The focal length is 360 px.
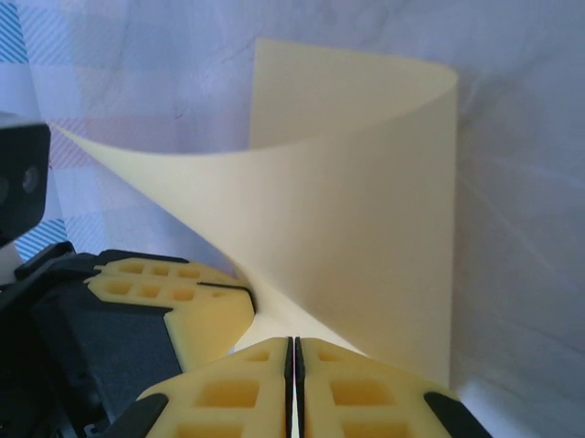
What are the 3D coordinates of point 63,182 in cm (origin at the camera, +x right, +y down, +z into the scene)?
(-32.5, -5.4, 51.5)

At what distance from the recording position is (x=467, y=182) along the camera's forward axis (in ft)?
0.252

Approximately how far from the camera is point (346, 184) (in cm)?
10.1

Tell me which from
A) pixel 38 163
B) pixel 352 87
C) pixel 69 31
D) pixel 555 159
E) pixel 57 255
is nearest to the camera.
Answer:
pixel 555 159

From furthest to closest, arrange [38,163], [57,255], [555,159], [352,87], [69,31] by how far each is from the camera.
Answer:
[69,31], [57,255], [38,163], [352,87], [555,159]

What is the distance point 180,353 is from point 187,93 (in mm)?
114

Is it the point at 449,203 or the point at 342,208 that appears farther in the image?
the point at 342,208

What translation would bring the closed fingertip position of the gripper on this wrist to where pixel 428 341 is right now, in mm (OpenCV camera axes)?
(35, -4, 0)

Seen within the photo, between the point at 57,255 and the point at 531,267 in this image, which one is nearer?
the point at 531,267

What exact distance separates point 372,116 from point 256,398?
7.0 cm

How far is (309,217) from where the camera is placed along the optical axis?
0.117 meters

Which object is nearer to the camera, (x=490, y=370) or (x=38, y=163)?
(x=490, y=370)

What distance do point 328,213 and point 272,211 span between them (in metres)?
0.031

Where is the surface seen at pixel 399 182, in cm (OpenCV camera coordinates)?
(2.7, -0.9, 8.8)

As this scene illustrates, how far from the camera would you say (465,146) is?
76mm

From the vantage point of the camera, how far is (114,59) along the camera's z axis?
23.6 centimetres

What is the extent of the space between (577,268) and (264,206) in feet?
0.317

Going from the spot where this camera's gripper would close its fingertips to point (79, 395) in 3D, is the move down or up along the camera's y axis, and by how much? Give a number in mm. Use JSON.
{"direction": "down", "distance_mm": 31}

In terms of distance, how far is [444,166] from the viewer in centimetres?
7.9

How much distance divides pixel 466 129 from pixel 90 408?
15.8 centimetres

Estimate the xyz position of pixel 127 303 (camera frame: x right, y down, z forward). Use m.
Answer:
(-0.057, 0.030, 0.127)

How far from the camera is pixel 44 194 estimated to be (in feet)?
0.476

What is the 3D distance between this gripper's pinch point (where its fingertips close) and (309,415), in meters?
0.036

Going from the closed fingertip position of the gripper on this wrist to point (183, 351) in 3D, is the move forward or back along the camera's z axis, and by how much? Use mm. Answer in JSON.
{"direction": "forward", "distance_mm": 35}

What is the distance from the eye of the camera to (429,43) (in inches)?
3.03

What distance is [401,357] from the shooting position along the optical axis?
0.100 m
